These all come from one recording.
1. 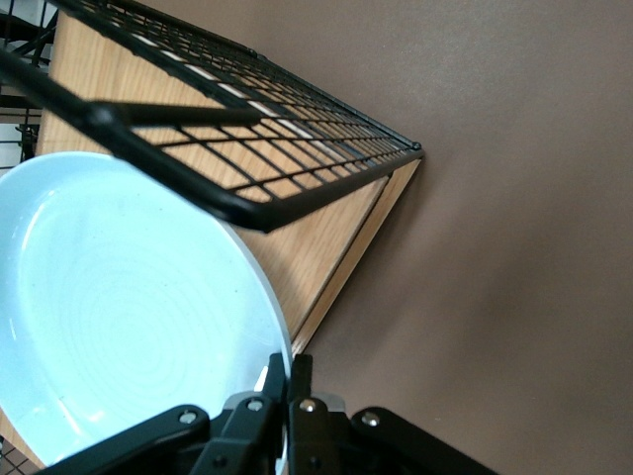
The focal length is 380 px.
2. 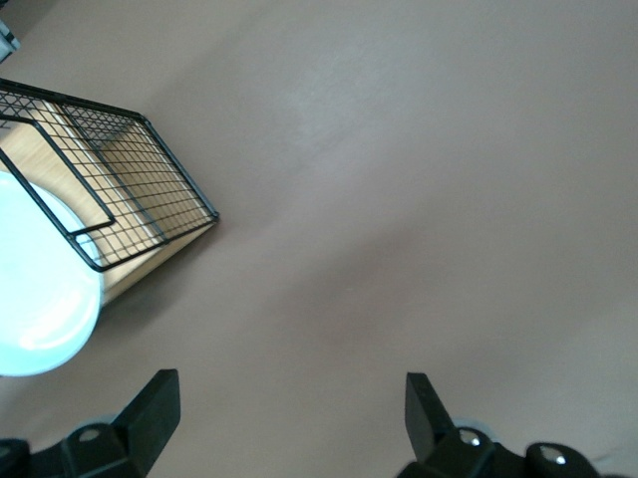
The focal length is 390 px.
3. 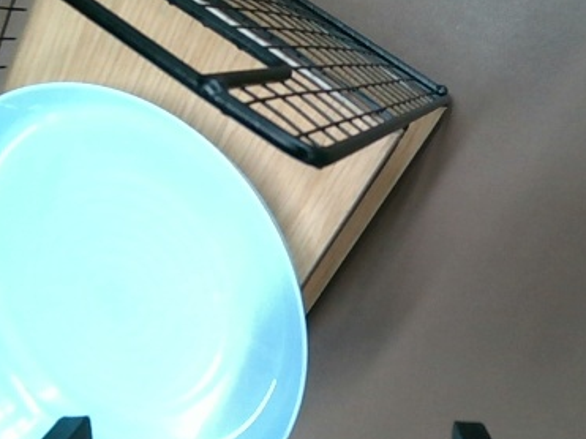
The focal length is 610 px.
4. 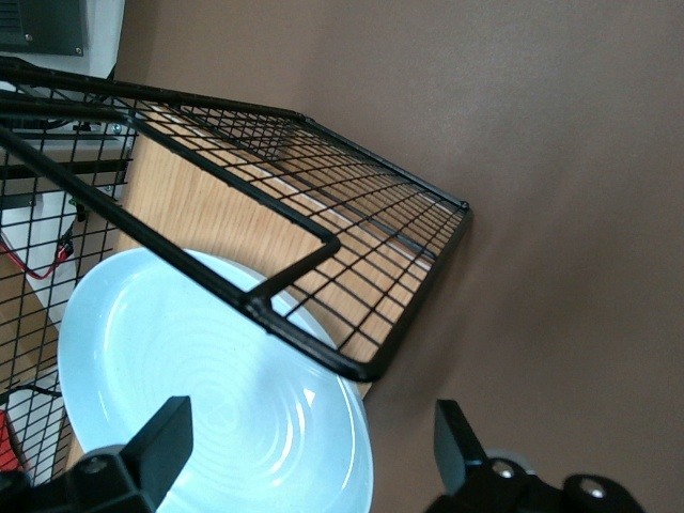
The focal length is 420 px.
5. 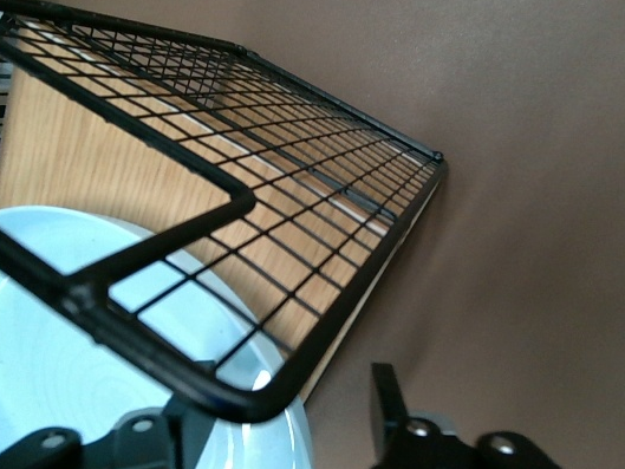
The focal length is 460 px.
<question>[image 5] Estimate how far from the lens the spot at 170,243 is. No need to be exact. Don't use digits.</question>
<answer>three inches</answer>
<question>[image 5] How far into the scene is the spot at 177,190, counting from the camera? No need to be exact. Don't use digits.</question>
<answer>six inches</answer>
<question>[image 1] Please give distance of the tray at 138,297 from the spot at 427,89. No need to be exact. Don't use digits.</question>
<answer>nine inches</answer>
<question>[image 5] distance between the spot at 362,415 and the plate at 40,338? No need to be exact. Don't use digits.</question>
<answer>nine inches</answer>
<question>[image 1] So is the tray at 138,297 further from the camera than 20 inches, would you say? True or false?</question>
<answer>false</answer>
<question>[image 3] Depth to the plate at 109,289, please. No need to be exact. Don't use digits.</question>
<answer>ten inches</answer>
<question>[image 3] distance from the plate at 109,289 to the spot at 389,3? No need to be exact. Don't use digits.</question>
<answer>nine inches</answer>
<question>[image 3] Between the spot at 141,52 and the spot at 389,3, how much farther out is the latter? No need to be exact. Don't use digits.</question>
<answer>nine inches</answer>
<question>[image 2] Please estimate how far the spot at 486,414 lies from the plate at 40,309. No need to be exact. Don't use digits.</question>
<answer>twenty-one inches</answer>
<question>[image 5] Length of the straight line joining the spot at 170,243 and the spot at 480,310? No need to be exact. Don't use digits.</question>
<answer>ten inches</answer>
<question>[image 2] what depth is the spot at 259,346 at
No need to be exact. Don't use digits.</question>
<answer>twenty-one inches</answer>
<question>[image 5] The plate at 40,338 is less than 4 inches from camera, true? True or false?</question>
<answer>false</answer>
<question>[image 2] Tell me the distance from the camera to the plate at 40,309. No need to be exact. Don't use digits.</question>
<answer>fourteen inches</answer>
